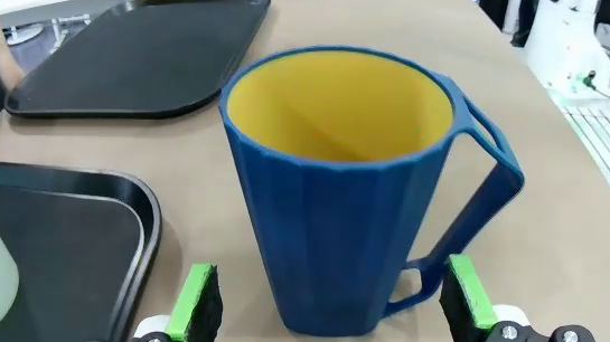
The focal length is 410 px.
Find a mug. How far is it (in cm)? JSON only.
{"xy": [348, 197], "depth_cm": 11.0}
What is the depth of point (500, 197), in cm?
14.8
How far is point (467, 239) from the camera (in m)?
0.169
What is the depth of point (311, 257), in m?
0.134
